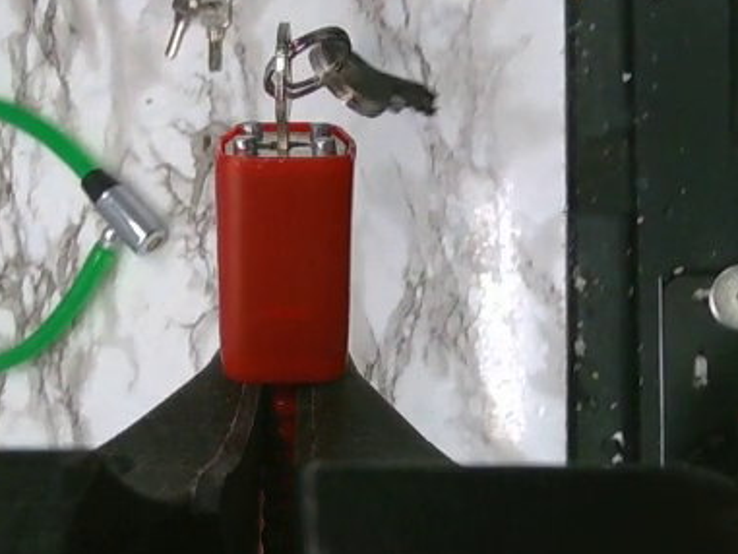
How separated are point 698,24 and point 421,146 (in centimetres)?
13.5

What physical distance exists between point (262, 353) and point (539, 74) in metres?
0.29

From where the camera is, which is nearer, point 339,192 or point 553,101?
point 339,192

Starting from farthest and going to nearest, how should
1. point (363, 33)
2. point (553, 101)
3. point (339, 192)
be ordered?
point (363, 33)
point (553, 101)
point (339, 192)

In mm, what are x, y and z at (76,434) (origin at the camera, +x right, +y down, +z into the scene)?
(-189, 102, 484)

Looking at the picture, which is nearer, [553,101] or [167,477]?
[167,477]

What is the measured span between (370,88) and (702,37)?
15.3cm

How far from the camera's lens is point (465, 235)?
1.246 feet

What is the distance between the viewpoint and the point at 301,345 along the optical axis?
10.0 centimetres

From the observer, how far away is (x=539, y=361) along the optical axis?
376 mm

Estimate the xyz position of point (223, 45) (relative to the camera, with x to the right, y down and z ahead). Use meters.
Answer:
(-0.081, -0.128, 0.409)

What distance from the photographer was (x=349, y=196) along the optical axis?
9.5 centimetres

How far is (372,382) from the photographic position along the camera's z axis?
408mm

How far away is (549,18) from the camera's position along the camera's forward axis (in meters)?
0.35

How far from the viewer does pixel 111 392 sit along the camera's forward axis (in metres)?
0.47

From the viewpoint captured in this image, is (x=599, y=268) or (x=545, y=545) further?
(x=599, y=268)

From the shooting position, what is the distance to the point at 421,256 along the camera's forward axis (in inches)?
15.33

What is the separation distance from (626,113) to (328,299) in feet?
0.97

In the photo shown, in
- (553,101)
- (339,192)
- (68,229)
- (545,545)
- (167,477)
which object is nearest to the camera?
(545,545)

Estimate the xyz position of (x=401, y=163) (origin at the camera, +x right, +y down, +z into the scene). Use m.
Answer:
(0.016, -0.058, 0.385)

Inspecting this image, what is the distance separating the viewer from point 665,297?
1.157 feet

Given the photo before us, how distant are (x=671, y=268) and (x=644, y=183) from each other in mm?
41

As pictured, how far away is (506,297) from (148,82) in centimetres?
23.7
